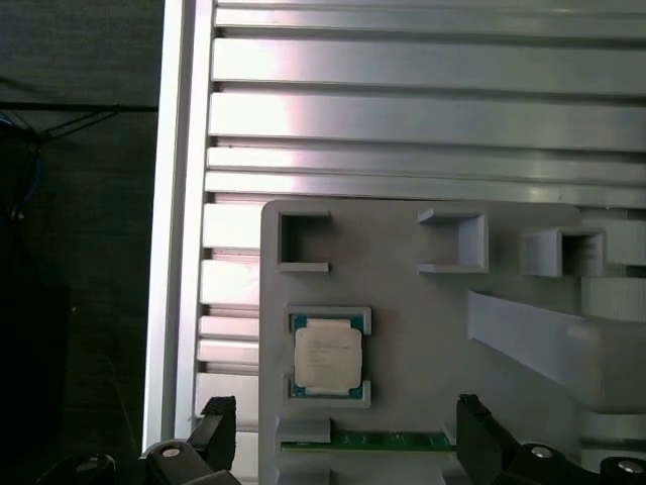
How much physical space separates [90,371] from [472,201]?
3.970 ft

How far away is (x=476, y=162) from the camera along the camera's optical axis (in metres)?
0.280

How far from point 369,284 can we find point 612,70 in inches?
8.94

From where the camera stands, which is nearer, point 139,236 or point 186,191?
point 186,191

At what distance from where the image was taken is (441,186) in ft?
0.918

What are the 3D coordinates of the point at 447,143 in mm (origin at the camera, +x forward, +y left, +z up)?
(281, -89, 72)

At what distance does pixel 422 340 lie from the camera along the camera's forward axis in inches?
10.63

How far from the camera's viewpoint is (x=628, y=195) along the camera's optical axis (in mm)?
276

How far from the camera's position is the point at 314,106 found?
0.930 ft

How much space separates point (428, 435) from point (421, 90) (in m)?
0.237

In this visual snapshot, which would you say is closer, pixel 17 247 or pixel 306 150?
pixel 306 150

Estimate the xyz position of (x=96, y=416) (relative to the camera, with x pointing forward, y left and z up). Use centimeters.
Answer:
(112.8, 63.9, -48.4)

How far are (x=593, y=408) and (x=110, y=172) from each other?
4.172 ft

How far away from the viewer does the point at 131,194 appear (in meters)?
1.151

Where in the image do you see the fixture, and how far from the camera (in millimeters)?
[425, 333], 270 millimeters

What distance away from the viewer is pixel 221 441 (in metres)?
0.120

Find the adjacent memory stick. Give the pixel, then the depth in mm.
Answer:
(388, 441), 258 mm

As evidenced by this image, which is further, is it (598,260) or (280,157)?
(280,157)

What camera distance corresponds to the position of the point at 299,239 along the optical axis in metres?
0.274
